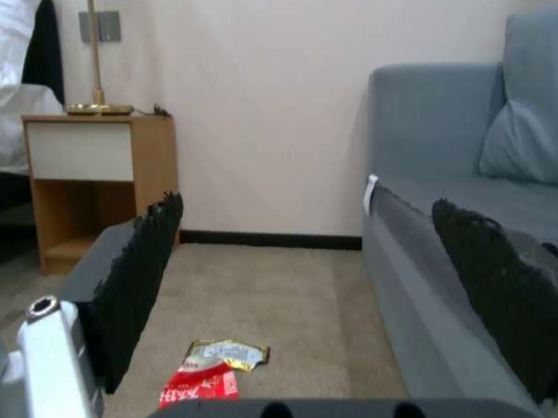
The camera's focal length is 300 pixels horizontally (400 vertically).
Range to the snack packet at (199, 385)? 25 in
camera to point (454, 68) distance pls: 41 in
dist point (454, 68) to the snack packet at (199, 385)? 43 in
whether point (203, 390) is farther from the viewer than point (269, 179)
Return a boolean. False
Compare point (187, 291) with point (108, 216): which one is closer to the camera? Point (187, 291)
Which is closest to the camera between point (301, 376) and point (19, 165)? Point (301, 376)
